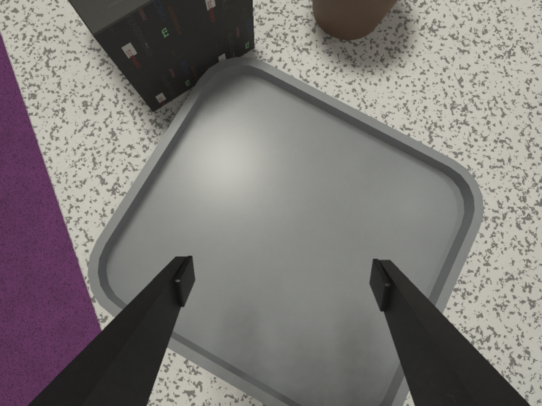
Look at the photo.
Question: Say the depth of the tray @ <287, 236>.
Answer: about 252 millimetres

Question: From the camera's viewpoint, is the spot at pixel <14, 356> closer in than the spot at pixel <463, 72>? Write 1 for yes and 0 for no.
Answer: 0

Question: What is the Euclidean distance between the spot at pixel <462, 298> and the tray @ <287, 236>?
Answer: about 149 millimetres

Question: For this image, determine the depth of the spot at pixel <462, 298>.
Answer: about 251 millimetres

Question: Determine whether the spot at pixel <502, 37> or the spot at pixel <281, 274> is closer to the camera.
Answer: the spot at pixel <281, 274>

Question: What's the distance from my viewpoint to the spot at pixel <202, 75>?
Answer: about 258 millimetres

Question: How far back from the lens is the spot at pixel <122, 183>?
Answer: about 258 millimetres

Question: Straight-line distance, the spot at pixel <202, 75> to the spot at pixel <122, 183>?
Answer: about 111 millimetres

